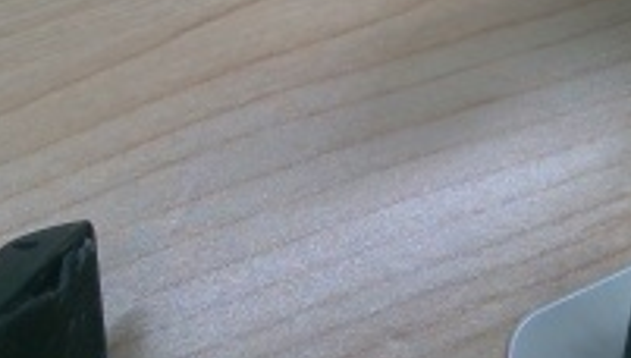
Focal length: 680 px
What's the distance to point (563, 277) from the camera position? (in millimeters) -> About 111mm
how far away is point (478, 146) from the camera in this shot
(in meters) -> About 0.124m
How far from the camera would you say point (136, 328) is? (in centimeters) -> About 10.4cm
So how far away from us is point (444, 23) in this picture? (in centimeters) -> About 14.0cm
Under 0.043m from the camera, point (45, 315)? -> Nope
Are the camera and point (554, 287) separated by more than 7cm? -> Yep
